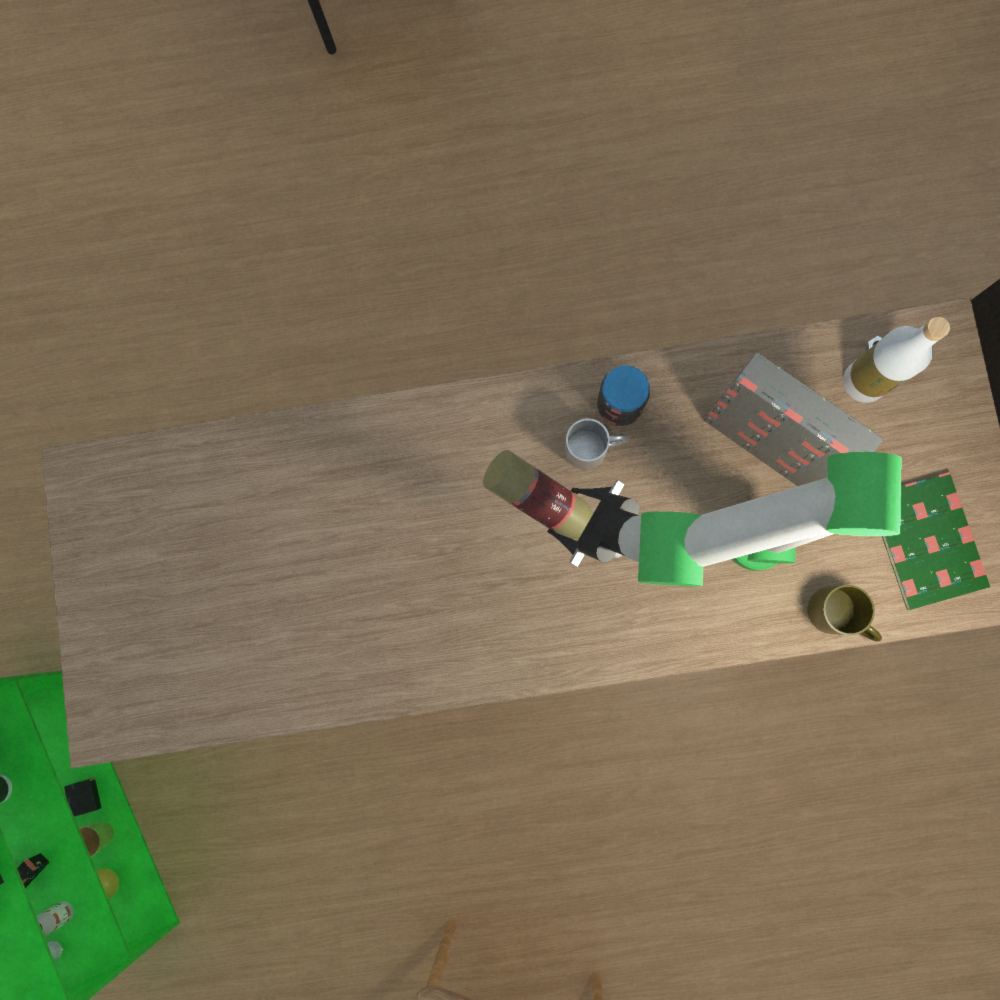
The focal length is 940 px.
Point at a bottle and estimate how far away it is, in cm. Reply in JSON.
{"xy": [893, 360], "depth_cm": 140.9}
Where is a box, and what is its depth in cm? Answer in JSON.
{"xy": [786, 422], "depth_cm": 135.4}
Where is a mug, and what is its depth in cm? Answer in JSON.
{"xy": [590, 443], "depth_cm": 161.2}
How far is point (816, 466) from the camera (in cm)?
143.7
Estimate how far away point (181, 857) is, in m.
2.419
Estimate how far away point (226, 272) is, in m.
2.609
